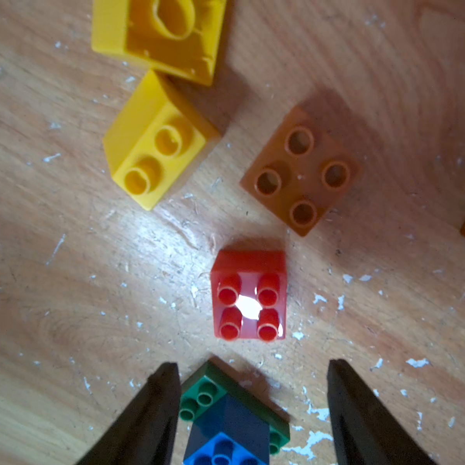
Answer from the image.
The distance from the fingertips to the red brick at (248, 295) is 3 centimeters.
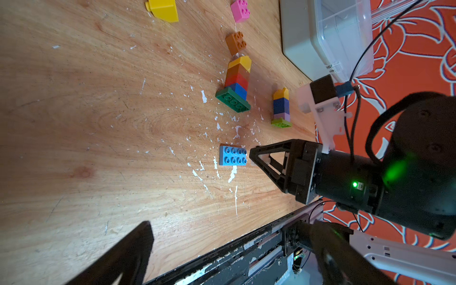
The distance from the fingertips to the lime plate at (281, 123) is 36 centimeters.
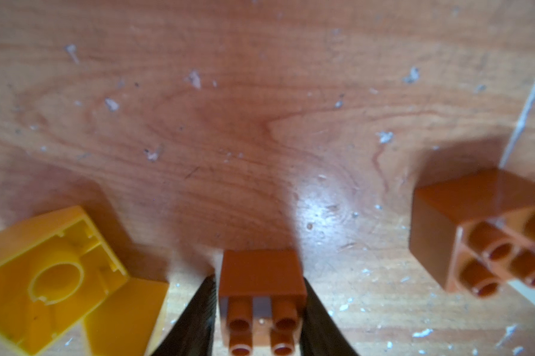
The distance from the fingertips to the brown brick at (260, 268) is 2 centimeters.
